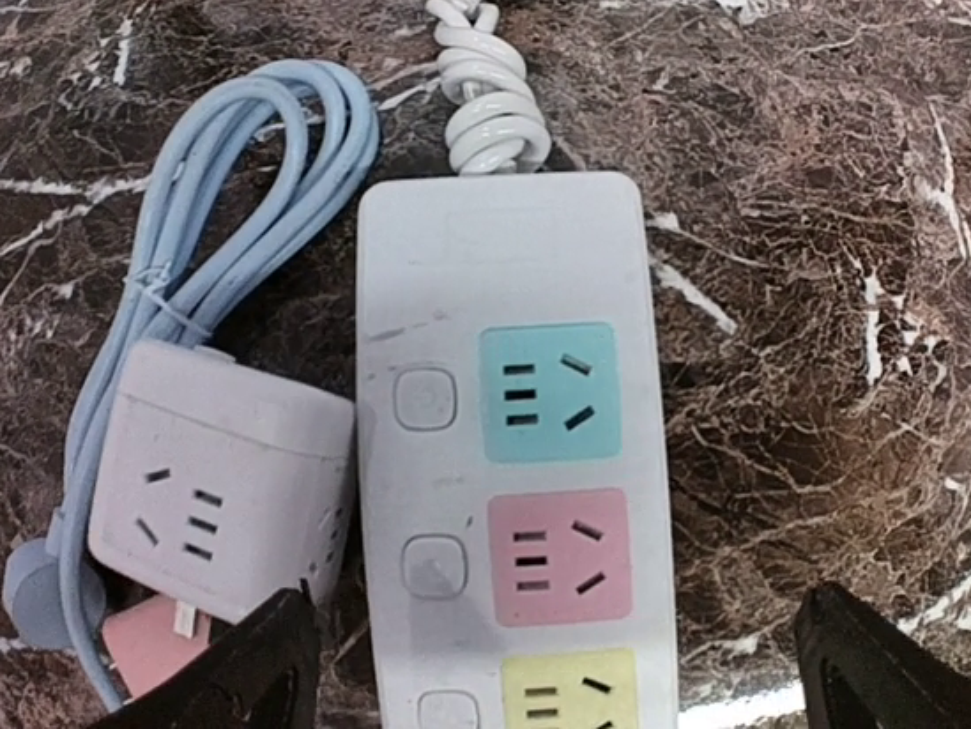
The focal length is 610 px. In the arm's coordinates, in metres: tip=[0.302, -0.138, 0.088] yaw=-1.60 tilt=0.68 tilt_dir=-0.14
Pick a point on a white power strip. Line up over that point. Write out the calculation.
White power strip: pixel (517, 526)
Going straight down, the gripper lands at: (548, 578)
Offset right in the image ≈ -0.007 m
Offset up in the image ≈ 0.014 m
Image right, in the arm's axes = (cos(yaw), sin(yaw)) = (cos(-1.60), sin(-1.60)) = (-0.029, -1.000)
Image up, in the arm's axes = (-sin(yaw), cos(yaw)) = (1.000, -0.029)
Move = offset right × image right + offset up × image up = -0.007 × (-0.029, -1.000) + 0.014 × (1.000, -0.029) = (0.014, 0.007) m
New position = tip + move = (0.302, -0.138) + (0.014, 0.007) = (0.316, -0.131) m
Distance to move = √(0.014² + 0.007²) = 0.016 m
Lined up to begin with (within 0.02 m)? 0.016 < 0.02, so yes
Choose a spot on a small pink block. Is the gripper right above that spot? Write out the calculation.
Small pink block: pixel (147, 650)
Going straight down, the gripper lands at: (548, 578)
Offset right in the image ≈ -0.114 m
Offset up in the image ≈ -0.030 m
Image right, in the arm's axes = (cos(yaw), sin(yaw)) = (cos(-1.60), sin(-1.60)) = (-0.029, -1.000)
Image up, in the arm's axes = (-sin(yaw), cos(yaw)) = (1.000, -0.029)
Move = offset right × image right + offset up × image up = -0.114 × (-0.029, -1.000) + (-0.030) × (1.000, -0.029) = (-0.027, 0.115) m
New position = tip + move = (0.302, -0.138) + (-0.027, 0.115) = (0.275, -0.023) m
Distance to move = √((-0.027)² + 0.115²) = 0.118 m
Lined up (within 0.02 m)? 0.118 ≥ 0.02, so no
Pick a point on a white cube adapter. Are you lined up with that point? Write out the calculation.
White cube adapter: pixel (225, 471)
Going straight down, the gripper lands at: (548, 578)
Offset right in the image ≈ -0.071 m
Offset up in the image ≈ 0.025 m
Image right, in the arm's axes = (cos(yaw), sin(yaw)) = (cos(-1.60), sin(-1.60)) = (-0.029, -1.000)
Image up, in the arm's axes = (-sin(yaw), cos(yaw)) = (1.000, -0.029)
Move = offset right × image right + offset up × image up = -0.071 × (-0.029, -1.000) + 0.025 × (1.000, -0.029) = (0.027, 0.070) m
New position = tip + move = (0.302, -0.138) + (0.027, 0.070) = (0.329, -0.068) m
Distance to move = √(0.027² + 0.070²) = 0.075 m
Lined up (within 0.02 m)? 0.075 ≥ 0.02, so no
